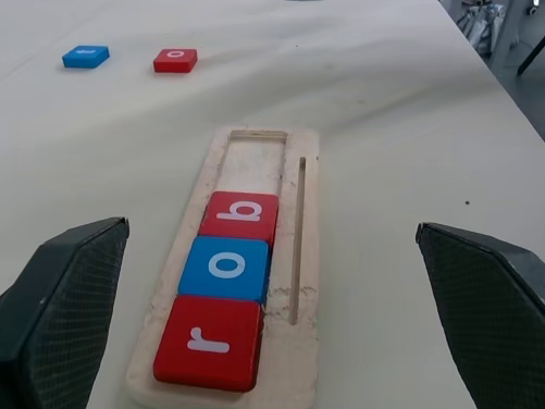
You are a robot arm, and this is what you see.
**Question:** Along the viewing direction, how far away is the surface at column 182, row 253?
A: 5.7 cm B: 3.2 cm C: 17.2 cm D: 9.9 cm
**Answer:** C

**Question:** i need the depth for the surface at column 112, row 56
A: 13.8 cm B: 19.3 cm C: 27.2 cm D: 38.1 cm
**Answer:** D

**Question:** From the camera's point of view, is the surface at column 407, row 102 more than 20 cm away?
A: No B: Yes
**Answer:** B

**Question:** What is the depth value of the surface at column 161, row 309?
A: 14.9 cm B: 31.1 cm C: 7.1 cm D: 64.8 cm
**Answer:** A

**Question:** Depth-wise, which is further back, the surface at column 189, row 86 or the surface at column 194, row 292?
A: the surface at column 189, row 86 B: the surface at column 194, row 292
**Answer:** A

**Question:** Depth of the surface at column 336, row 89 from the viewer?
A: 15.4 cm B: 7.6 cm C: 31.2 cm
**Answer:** C

